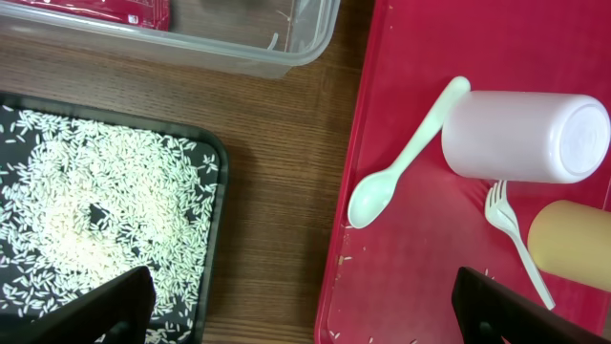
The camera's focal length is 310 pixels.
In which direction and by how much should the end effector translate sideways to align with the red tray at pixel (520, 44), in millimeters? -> right 196 millimeters
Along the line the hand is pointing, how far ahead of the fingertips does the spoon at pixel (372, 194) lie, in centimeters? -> about 15.5 centimeters
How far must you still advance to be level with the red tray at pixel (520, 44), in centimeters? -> about 23.4 centimeters
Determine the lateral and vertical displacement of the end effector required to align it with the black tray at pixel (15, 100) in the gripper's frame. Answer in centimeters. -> left 19.9 centimeters, up 2.4 centimeters
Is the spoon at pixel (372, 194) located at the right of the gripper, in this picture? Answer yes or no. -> yes
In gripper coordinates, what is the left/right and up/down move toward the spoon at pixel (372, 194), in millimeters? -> right 56 millimeters, down 59 millimeters
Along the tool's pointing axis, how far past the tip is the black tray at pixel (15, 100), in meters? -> about 0.139 meters
